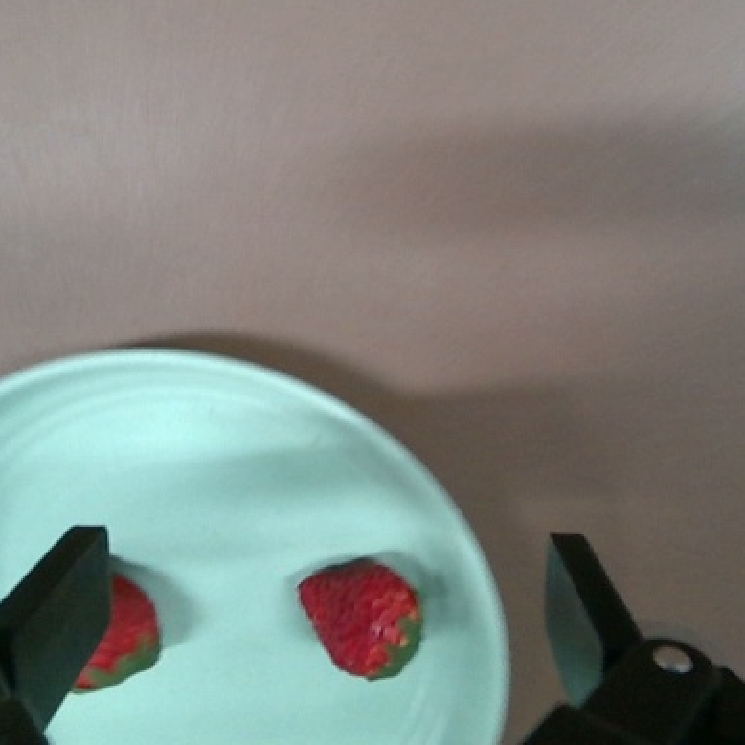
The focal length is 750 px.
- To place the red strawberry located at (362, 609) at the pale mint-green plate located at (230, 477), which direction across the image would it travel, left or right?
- left
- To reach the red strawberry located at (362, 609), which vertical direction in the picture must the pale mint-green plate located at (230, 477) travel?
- down
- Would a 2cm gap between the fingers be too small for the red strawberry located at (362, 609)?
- yes
